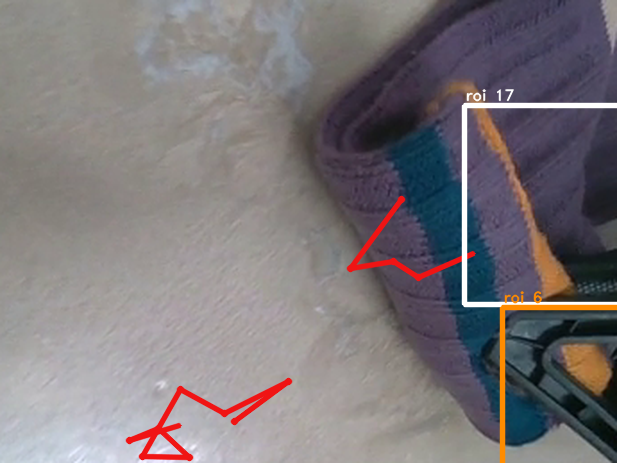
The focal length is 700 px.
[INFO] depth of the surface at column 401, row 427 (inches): 8
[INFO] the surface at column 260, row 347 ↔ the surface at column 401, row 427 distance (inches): 2
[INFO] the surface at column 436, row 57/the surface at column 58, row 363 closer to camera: surface at column 58, row 363
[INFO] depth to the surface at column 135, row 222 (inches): 5
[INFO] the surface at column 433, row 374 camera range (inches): 8
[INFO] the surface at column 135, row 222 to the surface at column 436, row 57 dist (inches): 3
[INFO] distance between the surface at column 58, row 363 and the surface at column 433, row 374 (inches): 4
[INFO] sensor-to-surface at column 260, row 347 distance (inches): 6
